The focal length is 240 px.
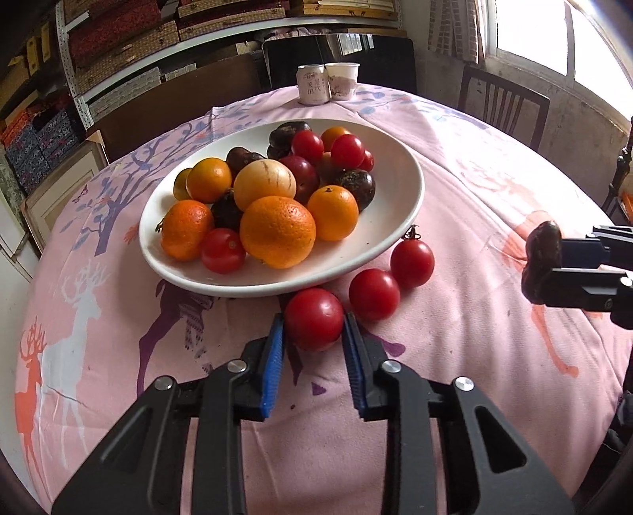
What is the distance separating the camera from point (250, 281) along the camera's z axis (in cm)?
15.1

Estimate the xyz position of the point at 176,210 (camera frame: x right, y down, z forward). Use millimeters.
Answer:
(-96, -35, 150)

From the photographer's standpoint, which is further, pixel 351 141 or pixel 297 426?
pixel 351 141

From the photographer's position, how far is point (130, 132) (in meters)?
0.786

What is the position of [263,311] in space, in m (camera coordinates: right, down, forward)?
(-0.032, 0.032, 0.152)

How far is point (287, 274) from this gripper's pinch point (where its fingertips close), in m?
0.039

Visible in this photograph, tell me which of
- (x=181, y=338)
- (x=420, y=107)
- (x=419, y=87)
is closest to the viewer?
(x=181, y=338)

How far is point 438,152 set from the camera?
0.260 meters

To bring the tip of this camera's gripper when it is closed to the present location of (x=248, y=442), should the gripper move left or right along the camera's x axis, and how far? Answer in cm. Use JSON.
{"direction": "left", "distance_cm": 3.4}

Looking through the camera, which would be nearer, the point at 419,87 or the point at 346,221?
the point at 346,221

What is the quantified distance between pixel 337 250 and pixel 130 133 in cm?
123.1

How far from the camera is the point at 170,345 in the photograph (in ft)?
0.459

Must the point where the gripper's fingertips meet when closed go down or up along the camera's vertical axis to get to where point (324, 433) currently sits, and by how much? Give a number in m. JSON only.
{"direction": "down", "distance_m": 0.054}

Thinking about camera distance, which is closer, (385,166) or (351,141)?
(351,141)

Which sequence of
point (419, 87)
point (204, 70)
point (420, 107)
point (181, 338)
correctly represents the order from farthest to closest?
point (419, 87) > point (204, 70) > point (420, 107) > point (181, 338)

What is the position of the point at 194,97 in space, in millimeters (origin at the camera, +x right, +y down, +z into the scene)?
(-556, -765, 852)

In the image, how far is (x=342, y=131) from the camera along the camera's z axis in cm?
22.4

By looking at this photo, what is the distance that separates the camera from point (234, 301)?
0.158 m

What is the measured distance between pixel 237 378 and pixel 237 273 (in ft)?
0.318

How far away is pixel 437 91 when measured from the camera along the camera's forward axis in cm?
113.7

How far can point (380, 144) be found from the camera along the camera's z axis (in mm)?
227

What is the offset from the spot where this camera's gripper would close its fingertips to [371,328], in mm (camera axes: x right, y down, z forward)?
(35, 5, 7)

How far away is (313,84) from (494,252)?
45.2 centimetres

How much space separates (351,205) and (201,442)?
0.488 ft

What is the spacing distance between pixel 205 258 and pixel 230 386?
0.100 meters

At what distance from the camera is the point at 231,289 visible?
0.121 metres

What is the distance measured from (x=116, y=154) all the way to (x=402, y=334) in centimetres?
131.6
